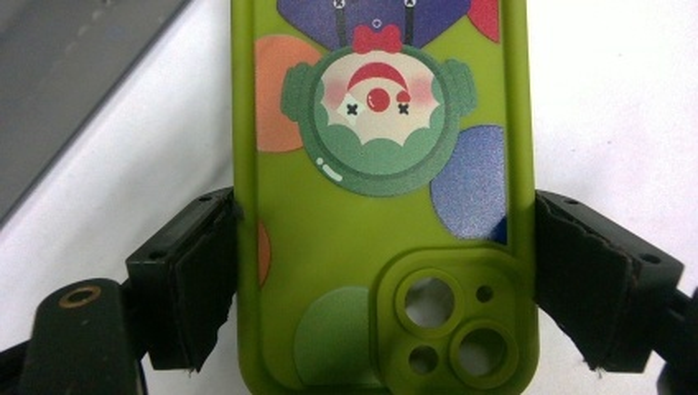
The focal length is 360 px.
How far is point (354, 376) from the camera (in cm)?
8.3
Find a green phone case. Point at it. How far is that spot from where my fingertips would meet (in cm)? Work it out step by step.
Where the fingertips would meet: at (379, 221), depth: about 11.4 cm
Green phone case: at (381, 106), depth: about 8.3 cm
Forward = object depth - fingertip depth = 8.3 - 11.4 = -3.1 cm
Right of the fingertips: about -0.2 cm
Down from the fingertips: about -2.9 cm
Straight-line distance = sqrt(forward^2 + right^2 + down^2) = sqrt((-3.1)^2 + (-0.2)^2 + (-2.9)^2) = 4.2 cm
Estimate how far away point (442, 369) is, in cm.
8.1
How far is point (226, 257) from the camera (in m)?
0.079
